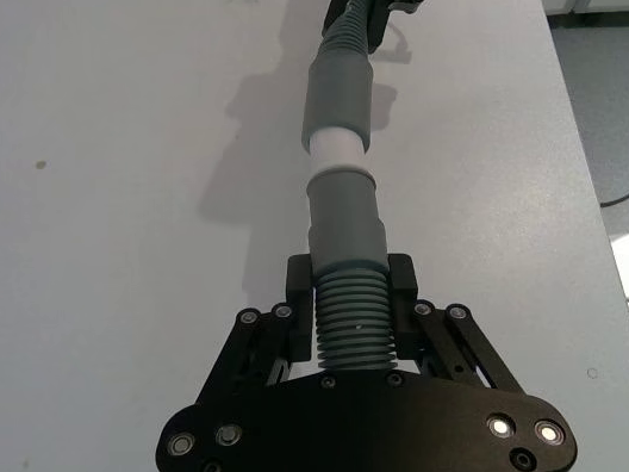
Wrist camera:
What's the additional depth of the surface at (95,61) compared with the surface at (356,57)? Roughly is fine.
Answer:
My estimate is 92 mm.
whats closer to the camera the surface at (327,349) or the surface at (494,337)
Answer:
The surface at (327,349) is in front.
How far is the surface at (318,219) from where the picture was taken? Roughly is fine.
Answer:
I'd say 164 mm.
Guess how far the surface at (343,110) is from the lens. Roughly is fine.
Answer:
It's roughly 176 mm from the lens.
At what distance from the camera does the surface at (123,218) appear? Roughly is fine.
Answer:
It's 239 mm away.
